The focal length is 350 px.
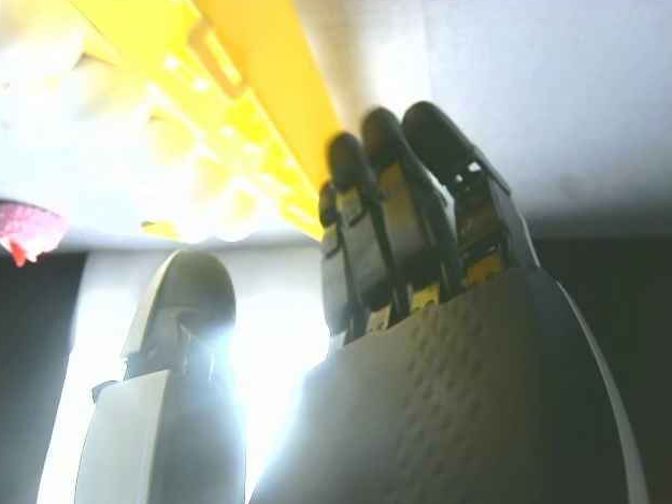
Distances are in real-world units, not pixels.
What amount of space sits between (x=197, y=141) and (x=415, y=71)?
0.133 meters

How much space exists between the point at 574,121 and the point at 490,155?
5.2cm

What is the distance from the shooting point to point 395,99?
0.198 m

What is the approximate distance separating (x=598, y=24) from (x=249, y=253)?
15.89 inches

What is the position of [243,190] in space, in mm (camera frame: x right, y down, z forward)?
(-70, -46, 270)

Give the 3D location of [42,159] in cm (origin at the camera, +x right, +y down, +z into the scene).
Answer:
(-24.2, -7.6, 29.9)

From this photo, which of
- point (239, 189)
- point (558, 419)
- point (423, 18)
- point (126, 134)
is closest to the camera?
point (558, 419)

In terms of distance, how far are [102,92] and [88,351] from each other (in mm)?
445

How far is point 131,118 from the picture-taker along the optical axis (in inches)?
7.15

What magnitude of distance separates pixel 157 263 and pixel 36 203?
0.156 m

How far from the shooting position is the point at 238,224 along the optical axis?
278 mm

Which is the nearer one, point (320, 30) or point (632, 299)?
point (320, 30)

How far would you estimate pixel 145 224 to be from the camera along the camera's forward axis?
0.407m

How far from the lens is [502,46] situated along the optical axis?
162mm

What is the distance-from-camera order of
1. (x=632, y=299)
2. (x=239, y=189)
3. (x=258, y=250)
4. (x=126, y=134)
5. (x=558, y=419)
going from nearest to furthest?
(x=558, y=419)
(x=126, y=134)
(x=239, y=189)
(x=632, y=299)
(x=258, y=250)

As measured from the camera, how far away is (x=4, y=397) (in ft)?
1.597

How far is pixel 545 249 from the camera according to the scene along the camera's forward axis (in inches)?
14.62

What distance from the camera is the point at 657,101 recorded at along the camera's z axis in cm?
18.0

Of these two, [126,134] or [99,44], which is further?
[126,134]

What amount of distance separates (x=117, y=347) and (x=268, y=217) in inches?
11.56

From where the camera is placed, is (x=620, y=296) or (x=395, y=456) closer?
(x=395, y=456)

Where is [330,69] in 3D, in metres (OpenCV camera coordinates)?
(-0.003, -0.094, 0.182)

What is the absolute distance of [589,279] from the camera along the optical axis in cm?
35.0
